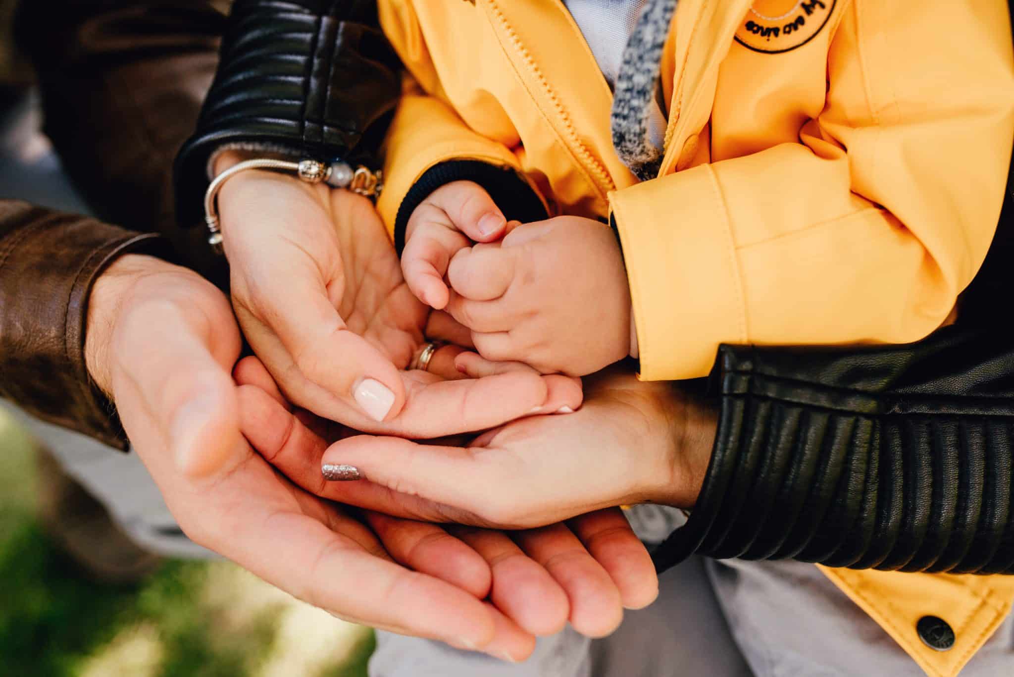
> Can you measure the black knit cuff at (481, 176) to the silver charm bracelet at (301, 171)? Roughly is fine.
~65mm
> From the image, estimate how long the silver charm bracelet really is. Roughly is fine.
close to 65mm
